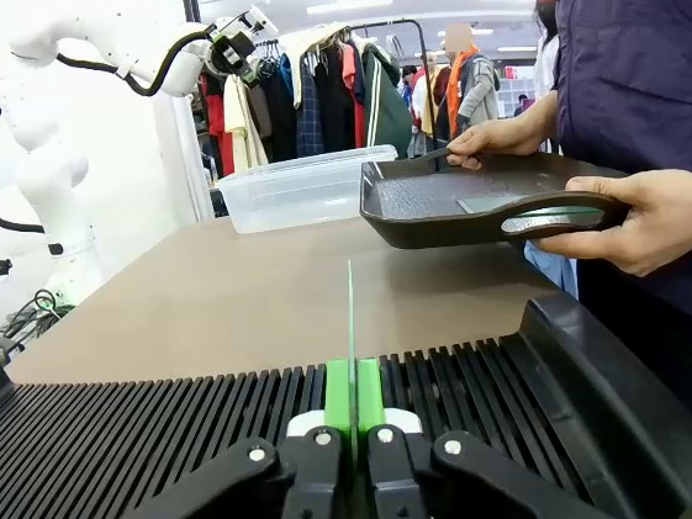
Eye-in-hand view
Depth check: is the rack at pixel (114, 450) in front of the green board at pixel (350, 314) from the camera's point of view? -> yes
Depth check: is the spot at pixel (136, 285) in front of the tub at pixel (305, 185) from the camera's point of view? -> yes
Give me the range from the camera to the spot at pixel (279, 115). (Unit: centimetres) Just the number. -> 193.5
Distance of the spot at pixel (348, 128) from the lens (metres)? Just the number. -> 1.902
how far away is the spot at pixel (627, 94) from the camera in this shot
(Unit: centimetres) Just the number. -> 36.8
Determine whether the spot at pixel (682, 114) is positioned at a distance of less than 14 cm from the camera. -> no
